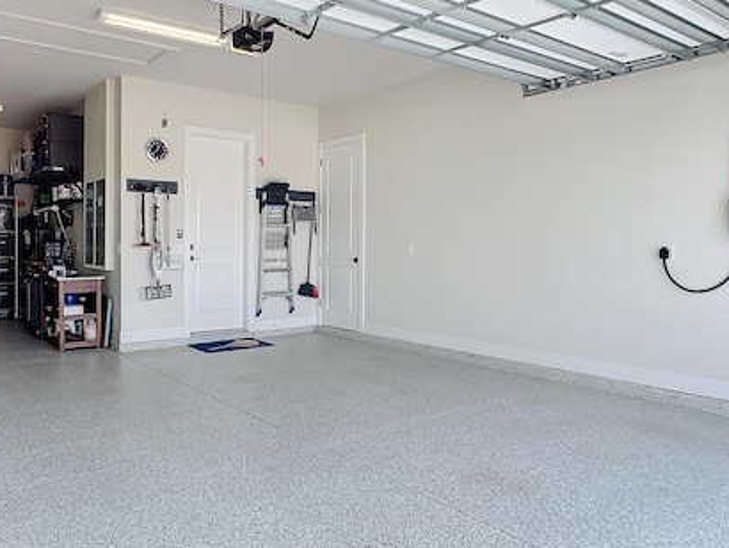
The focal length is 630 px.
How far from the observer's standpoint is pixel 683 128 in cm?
515

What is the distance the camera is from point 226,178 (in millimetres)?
7922

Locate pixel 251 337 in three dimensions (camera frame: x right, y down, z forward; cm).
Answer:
(-147, 81, 809)

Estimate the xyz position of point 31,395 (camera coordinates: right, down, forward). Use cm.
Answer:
(-270, 98, 497)

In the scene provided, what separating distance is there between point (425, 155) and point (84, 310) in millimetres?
4385

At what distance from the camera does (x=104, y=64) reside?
21.1ft

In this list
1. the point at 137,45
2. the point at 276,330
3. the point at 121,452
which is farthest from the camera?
the point at 276,330

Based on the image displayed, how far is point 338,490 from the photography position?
3265 millimetres

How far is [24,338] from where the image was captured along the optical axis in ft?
25.9

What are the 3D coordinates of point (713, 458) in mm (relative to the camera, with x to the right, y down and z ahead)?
(2067, 1087, 3982)

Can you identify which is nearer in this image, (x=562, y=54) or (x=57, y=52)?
(x=562, y=54)

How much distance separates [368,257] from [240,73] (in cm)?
271

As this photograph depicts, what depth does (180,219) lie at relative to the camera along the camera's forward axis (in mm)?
7428

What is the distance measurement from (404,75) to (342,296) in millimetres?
2964

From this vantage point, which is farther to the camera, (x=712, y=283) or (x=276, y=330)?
(x=276, y=330)

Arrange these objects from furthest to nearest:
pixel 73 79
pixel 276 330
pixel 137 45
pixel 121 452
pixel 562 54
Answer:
pixel 276 330, pixel 73 79, pixel 137 45, pixel 562 54, pixel 121 452

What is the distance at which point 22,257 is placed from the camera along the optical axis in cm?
1002

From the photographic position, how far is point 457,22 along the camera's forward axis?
4.26 metres

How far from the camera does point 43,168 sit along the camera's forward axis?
26.3 feet

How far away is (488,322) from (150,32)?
14.0 ft

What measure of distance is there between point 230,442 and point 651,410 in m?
3.22

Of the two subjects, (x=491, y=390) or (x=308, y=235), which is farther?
(x=308, y=235)

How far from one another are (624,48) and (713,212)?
4.69 feet
